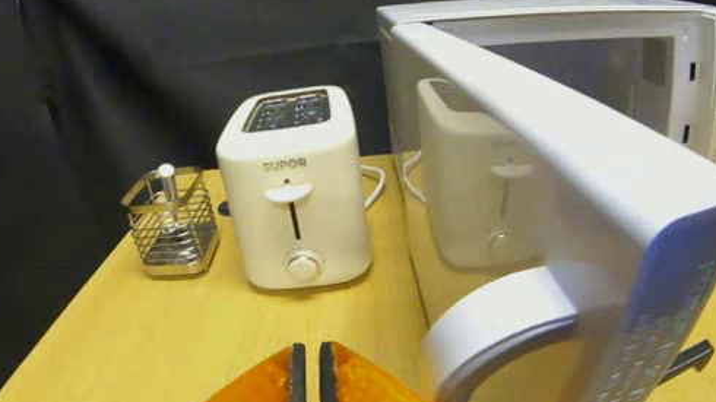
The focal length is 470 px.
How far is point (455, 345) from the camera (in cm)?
10.0
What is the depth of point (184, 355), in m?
0.331
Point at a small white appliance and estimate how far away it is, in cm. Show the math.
Position in the image: (291, 141)
Endpoints: (227, 198), (361, 180)
Size in the image = sqrt((361 - 227)^2 + (198 - 180)^2) = 135 px
Physical size ≈ 11.2 cm
Distance from the camera = focal length * physical size / size in the image = 470 * 11.2 / 135 = 39.0 cm
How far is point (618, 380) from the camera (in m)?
0.081
